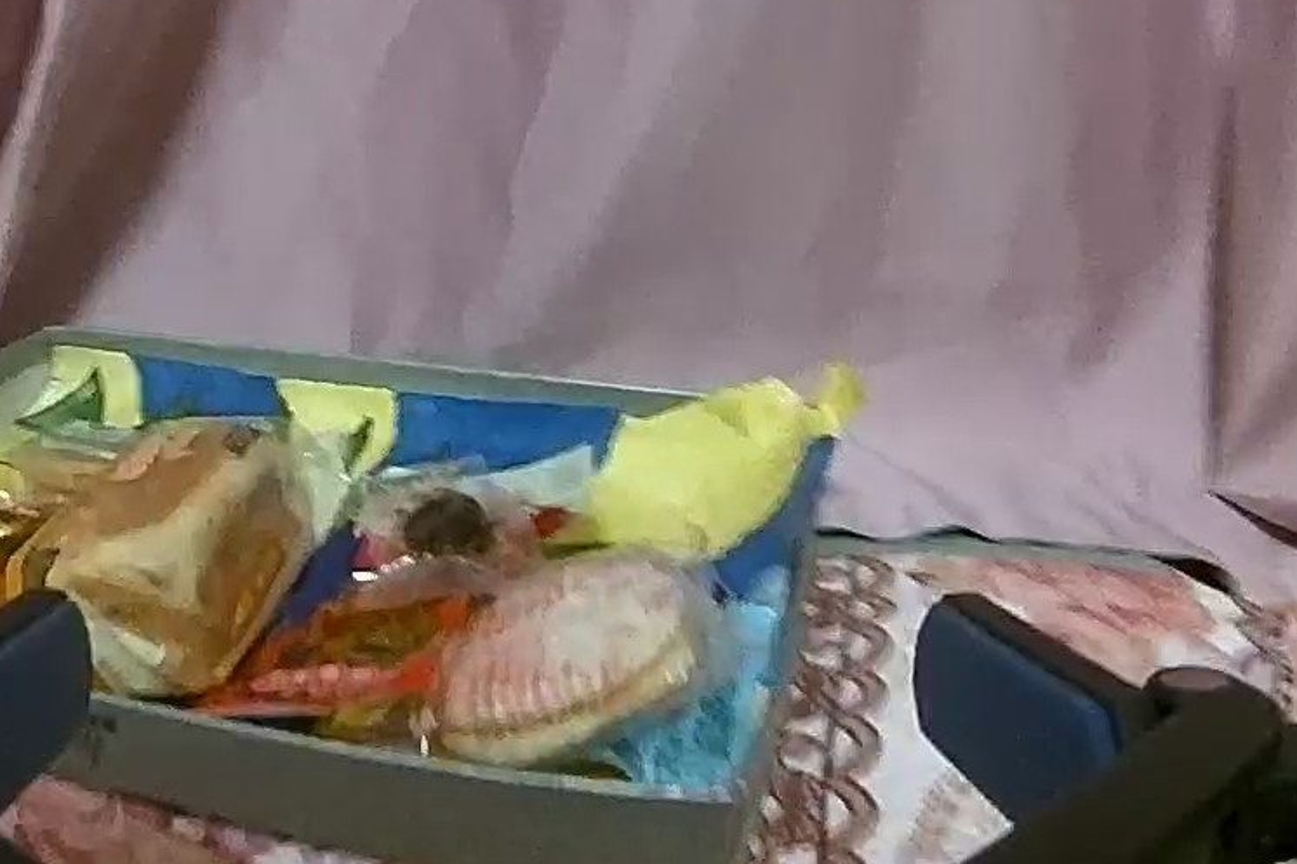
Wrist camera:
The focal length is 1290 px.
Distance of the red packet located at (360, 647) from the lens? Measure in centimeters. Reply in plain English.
That's 33.3 centimetres.

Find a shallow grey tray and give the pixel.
(416, 802)

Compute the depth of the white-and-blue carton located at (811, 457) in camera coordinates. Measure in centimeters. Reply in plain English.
This image doesn't seem to have a white-and-blue carton in it.

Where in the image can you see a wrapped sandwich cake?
(179, 557)

